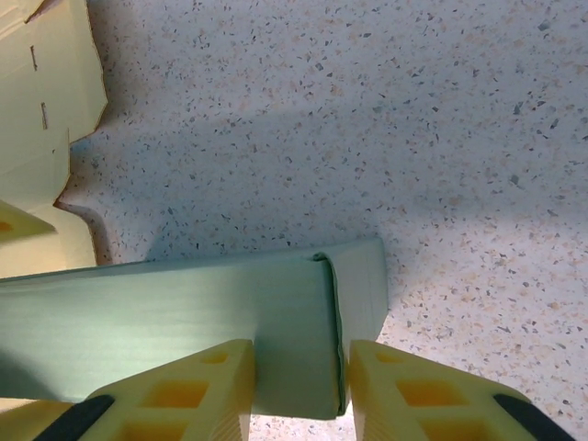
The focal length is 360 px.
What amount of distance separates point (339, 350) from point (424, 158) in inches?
4.72

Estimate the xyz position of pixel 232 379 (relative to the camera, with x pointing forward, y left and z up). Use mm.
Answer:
(70, 12, -31)

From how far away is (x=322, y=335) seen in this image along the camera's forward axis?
8.6 cm

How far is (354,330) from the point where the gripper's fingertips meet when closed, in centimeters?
1.7

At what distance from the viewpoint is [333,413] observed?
0.281ft

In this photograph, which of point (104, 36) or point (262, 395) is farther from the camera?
point (104, 36)

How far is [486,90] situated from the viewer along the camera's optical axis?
6.49 inches

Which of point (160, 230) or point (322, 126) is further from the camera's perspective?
point (160, 230)

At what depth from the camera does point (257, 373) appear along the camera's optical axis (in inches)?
3.62

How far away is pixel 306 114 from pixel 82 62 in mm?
175

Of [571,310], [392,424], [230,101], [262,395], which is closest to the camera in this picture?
[392,424]

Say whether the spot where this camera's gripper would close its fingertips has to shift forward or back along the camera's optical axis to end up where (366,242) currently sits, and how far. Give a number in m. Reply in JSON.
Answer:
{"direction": "forward", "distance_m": 0.063}

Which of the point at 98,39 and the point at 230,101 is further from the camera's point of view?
the point at 98,39

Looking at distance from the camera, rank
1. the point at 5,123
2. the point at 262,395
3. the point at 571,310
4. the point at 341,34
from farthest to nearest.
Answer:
the point at 5,123
the point at 341,34
the point at 571,310
the point at 262,395

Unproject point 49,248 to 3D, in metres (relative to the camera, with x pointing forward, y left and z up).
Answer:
(0.259, 0.179, -0.018)

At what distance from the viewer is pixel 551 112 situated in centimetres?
15.6

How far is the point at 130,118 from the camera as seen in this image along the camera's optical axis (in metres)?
0.237

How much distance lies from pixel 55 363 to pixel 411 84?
0.188 meters

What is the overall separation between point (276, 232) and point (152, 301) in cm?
10.5

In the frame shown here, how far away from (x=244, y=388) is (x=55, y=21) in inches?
11.98

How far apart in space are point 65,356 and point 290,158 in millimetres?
135

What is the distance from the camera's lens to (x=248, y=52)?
20.7 centimetres

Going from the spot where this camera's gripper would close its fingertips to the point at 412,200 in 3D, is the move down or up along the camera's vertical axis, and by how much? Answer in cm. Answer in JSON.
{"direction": "up", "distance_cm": 4.6}

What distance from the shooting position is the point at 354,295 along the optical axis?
4.15 inches

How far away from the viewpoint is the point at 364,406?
7.4 centimetres

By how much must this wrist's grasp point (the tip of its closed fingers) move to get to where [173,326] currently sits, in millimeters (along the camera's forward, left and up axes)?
(8, 36, 6)

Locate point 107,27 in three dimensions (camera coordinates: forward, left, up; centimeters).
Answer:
(24.3, 12.8, 13.4)
